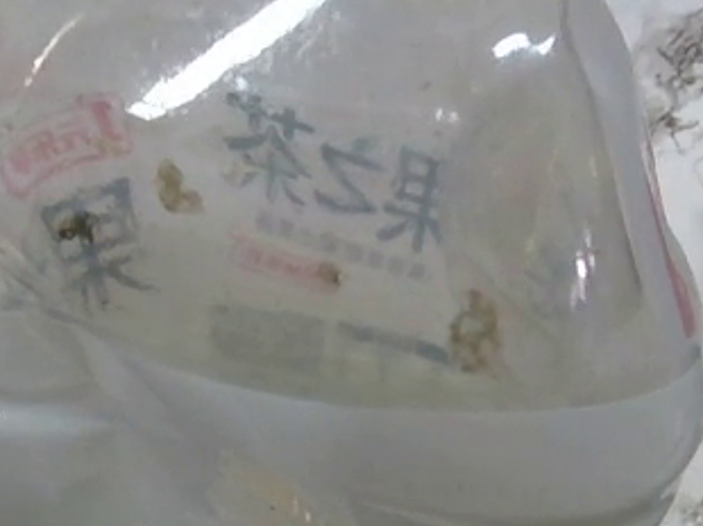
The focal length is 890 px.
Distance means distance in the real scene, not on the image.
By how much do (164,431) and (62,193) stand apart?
2.1 cm

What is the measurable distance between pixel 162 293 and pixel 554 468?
0.033 metres

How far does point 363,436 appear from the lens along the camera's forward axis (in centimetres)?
6.8

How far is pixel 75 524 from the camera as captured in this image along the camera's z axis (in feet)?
0.270

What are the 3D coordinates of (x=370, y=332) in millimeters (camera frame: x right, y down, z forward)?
(1, 5, 67)

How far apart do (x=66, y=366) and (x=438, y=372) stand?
3.0 centimetres

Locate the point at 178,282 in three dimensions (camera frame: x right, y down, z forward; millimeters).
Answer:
(-14, 2, 71)

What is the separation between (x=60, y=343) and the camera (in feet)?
0.231

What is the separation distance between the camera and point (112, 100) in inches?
3.11

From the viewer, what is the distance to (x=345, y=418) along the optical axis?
6.8 cm

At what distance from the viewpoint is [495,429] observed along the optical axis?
0.066 m

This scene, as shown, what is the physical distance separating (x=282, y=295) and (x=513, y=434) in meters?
0.020

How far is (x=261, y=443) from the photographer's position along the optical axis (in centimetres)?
7.0

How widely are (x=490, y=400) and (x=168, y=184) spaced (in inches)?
1.23

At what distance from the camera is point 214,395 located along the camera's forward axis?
6.9 cm

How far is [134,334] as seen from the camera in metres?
0.069

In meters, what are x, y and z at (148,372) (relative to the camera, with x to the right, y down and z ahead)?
(-0.016, 0.009, 0.070)
